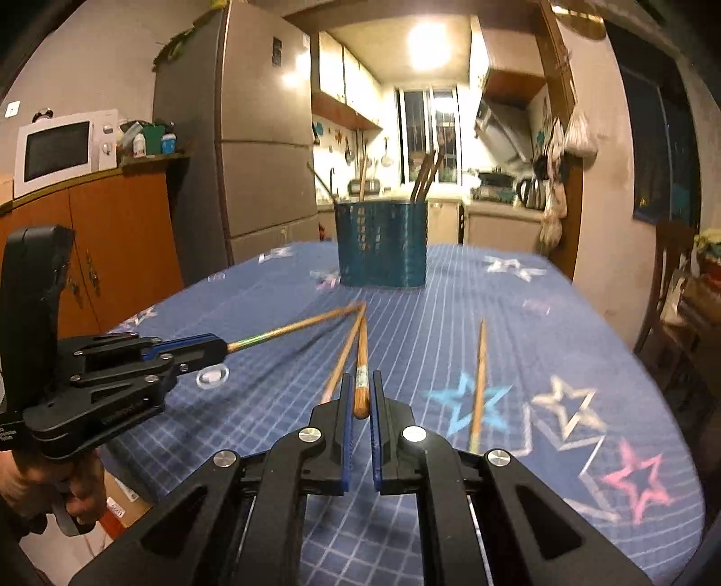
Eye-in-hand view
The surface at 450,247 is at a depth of 27.2in.
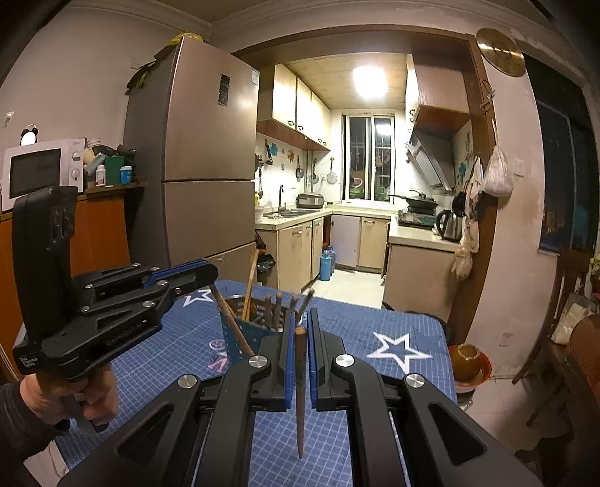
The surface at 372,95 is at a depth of 89.3in.
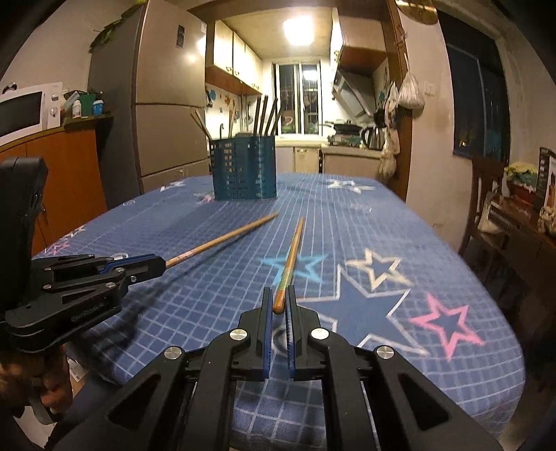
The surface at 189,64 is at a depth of 33.7in.
